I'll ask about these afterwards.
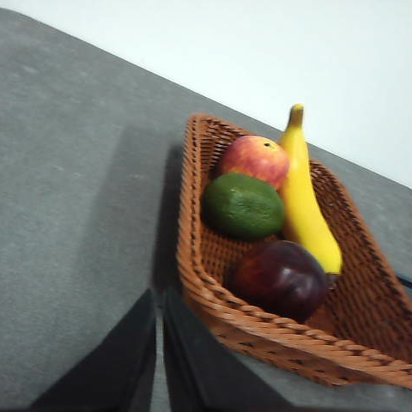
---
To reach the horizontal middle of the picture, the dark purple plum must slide left.
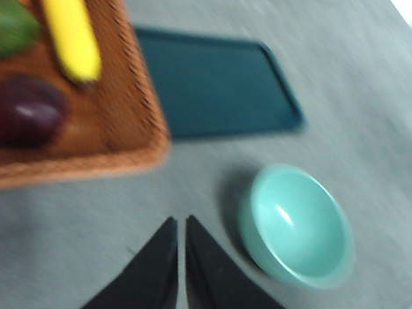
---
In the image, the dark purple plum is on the left.
